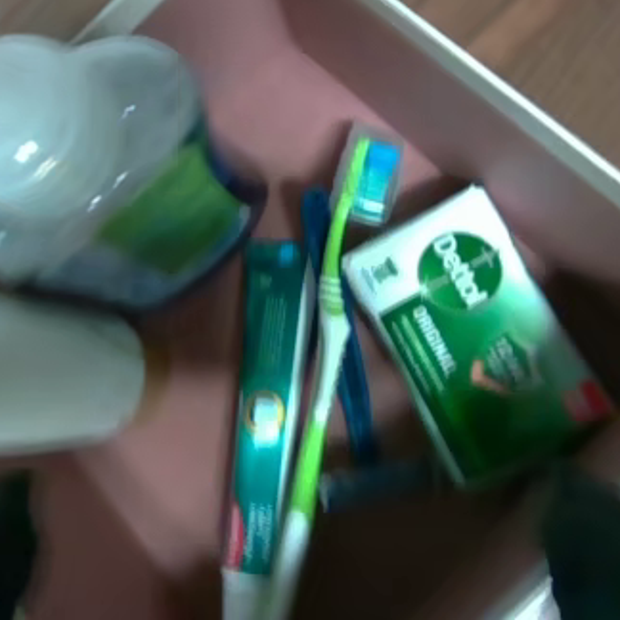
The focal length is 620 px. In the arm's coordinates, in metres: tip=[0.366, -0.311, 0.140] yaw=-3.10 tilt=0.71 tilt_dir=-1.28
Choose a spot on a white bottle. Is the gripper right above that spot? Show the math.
White bottle: pixel (102, 209)
Spot straight below the gripper: (351, 451)
Error right in the picture ~ -0.053 m
Error up in the picture ~ 0.064 m
Picture right, in the arm's axes = (cos(yaw), sin(yaw)) = (cos(-3.10), sin(-3.10)) = (-0.999, -0.042)
Picture up, in the arm's axes = (-sin(yaw), cos(yaw)) = (0.042, -0.999)
Move = error right * picture right + error up * picture up = -0.053 * (-0.999, -0.042) + 0.064 * (0.042, -0.999) = (0.056, -0.062) m
Goal = tip + move = (0.366, -0.311) + (0.056, -0.062) = (0.422, -0.373) m
Distance to move = sqrt(0.056**2 + (-0.062)**2) = 0.084 m
Lined up (within 0.02 m)? 0.084 >= 0.02, so no
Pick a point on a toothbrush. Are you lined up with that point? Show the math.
Toothbrush: pixel (370, 167)
Spot straight below the gripper: (351, 451)
Error right in the picture ~ 0.011 m
Error up in the picture ~ 0.103 m
Picture right, in the arm's axes = (cos(yaw), sin(yaw)) = (cos(-3.10), sin(-3.10)) = (-0.999, -0.042)
Picture up, in the arm's axes = (-sin(yaw), cos(yaw)) = (0.042, -0.999)
Move = error right * picture right + error up * picture up = 0.011 * (-0.999, -0.042) + 0.103 * (0.042, -0.999) = (-0.007, -0.103) m
Goal = tip + move = (0.366, -0.311) + (-0.007, -0.103) = (0.359, -0.414) m
Distance to move = sqrt((-0.007)**2 + (-0.103)**2) = 0.103 m
Lined up (within 0.02 m)? 0.103 >= 0.02, so no
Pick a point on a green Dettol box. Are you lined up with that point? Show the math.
Green Dettol box: pixel (509, 397)
Spot straight below the gripper: (351, 451)
Error right in the picture ~ 0.054 m
Error up in the picture ~ 0.020 m
Picture right, in the arm's axes = (cos(yaw), sin(yaw)) = (cos(-3.10), sin(-3.10)) = (-0.999, -0.042)
Picture up, in the arm's axes = (-sin(yaw), cos(yaw)) = (0.042, -0.999)
Move = error right * picture right + error up * picture up = 0.054 * (-0.999, -0.042) + 0.020 * (0.042, -0.999) = (-0.053, -0.022) m
Goal = tip + move = (0.366, -0.311) + (-0.053, -0.022) = (0.313, -0.333) m
Distance to move = sqrt((-0.053)**2 + (-0.022)**2) = 0.057 m
Lined up (within 0.02 m)? 0.057 >= 0.02, so no
